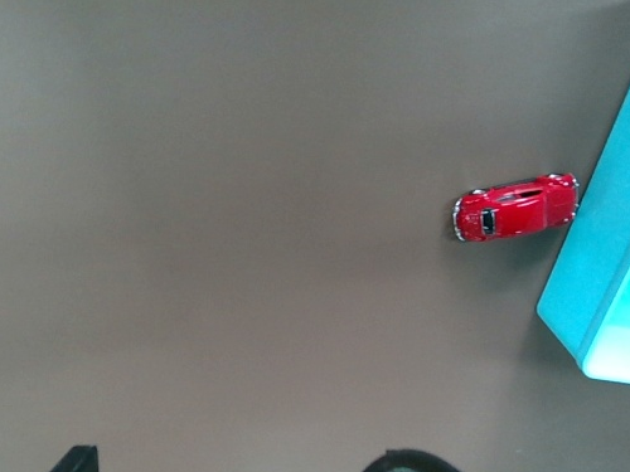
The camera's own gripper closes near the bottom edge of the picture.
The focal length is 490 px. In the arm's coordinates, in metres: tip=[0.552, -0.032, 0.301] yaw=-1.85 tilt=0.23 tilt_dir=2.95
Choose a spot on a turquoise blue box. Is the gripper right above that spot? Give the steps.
Turquoise blue box: pixel (609, 301)
Going straight down, the gripper lands at: (254, 243)
Gap right in the image: about 0.265 m
Gap up in the image: about -0.028 m
Image right, in the arm's axes = (cos(yaw), sin(yaw)) = (cos(-1.85), sin(-1.85)) = (-0.276, -0.961)
Image up, in the arm's axes = (-sin(yaw), cos(yaw)) = (0.961, -0.276)
Move = gap right * image right + gap up * image up = 0.265 * (-0.276, -0.961) + (-0.028) * (0.961, -0.276) = (-0.100, -0.247) m
Target = tip + move = (0.552, -0.032) + (-0.100, -0.247) = (0.452, -0.279) m
Distance to move = sqrt((-0.100)^2 + (-0.247)^2) = 0.266 m
Lined up (within 0.02 m)? 0.266 >= 0.02, so no
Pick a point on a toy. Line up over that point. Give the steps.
Toy: pixel (528, 207)
Going straight down, the gripper lands at: (254, 243)
Gap right in the image: about 0.220 m
Gap up in the image: about 0.034 m
Image right, in the arm's axes = (cos(yaw), sin(yaw)) = (cos(-1.85), sin(-1.85)) = (-0.276, -0.961)
Image up, in the arm's axes = (-sin(yaw), cos(yaw)) = (0.961, -0.276)
Move = gap right * image right + gap up * image up = 0.220 * (-0.276, -0.961) + 0.034 * (0.961, -0.276) = (-0.028, -0.221) m
Target = tip + move = (0.552, -0.032) + (-0.028, -0.221) = (0.524, -0.253) m
Distance to move = sqrt((-0.028)^2 + (-0.221)^2) = 0.223 m
Lined up before the move (within 0.02 m)? 0.223 >= 0.02, so no
